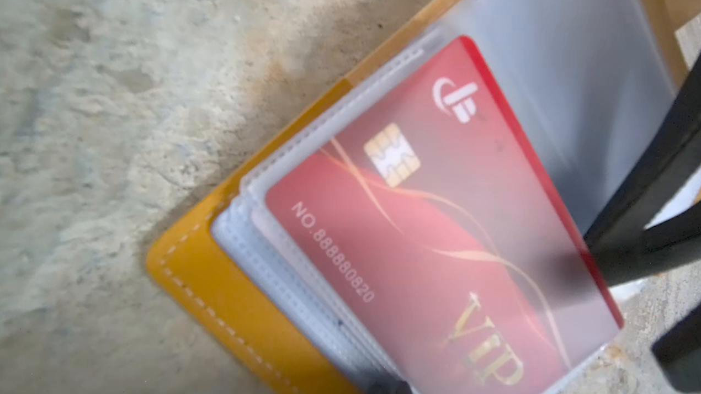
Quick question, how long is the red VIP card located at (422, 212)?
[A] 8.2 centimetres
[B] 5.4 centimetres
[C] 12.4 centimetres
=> [A]
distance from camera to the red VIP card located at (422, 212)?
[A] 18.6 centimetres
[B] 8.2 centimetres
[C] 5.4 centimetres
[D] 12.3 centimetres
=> [B]
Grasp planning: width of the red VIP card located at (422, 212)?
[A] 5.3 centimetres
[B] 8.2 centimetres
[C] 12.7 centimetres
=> [A]
